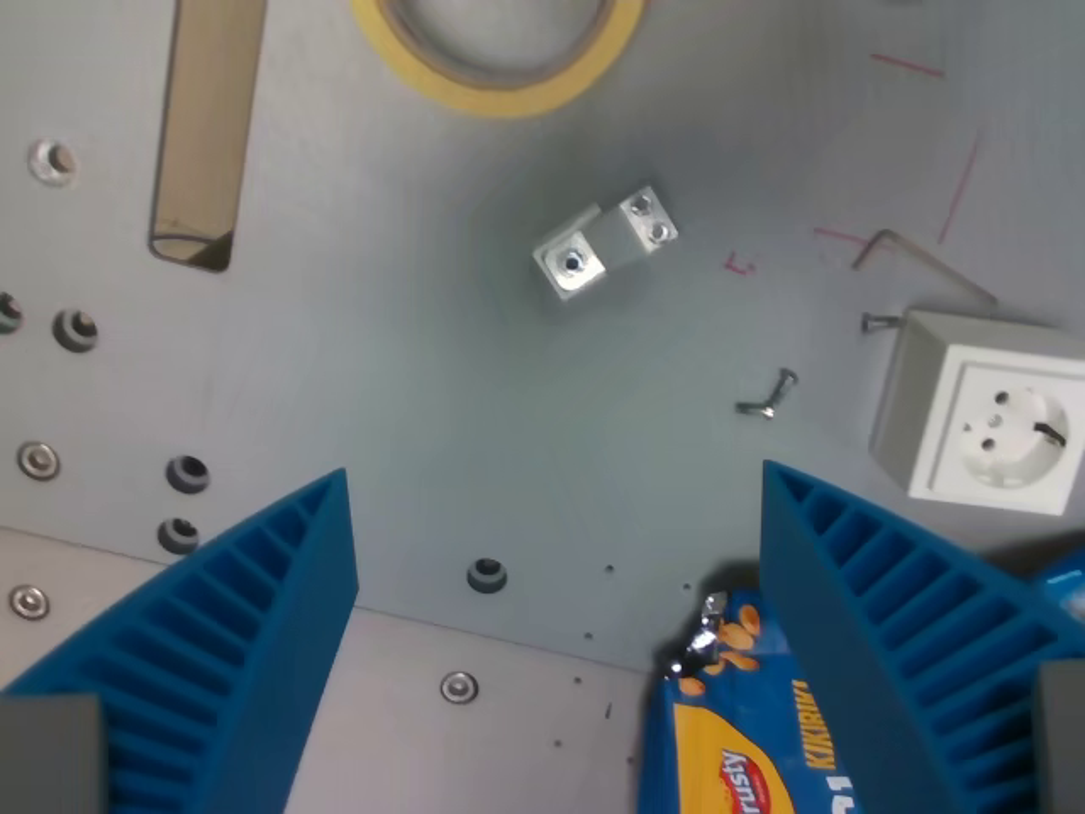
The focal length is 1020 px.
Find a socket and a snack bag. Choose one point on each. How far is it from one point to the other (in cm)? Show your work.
Socket: at (980, 419), depth ≈ 39.9 cm
Snack bag: at (736, 736), depth ≈ 45.6 cm
Gap across the image ≈ 16.4 cm
Depth gap = 45.6 − 39.9 = 5.7 cm
Total distance = √(gap across the image² + depth gap²) = √(16.4² + 5.7²) = 17.4 cm
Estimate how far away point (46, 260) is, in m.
0.414
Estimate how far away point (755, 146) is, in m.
0.396
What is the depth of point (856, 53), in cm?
38.3
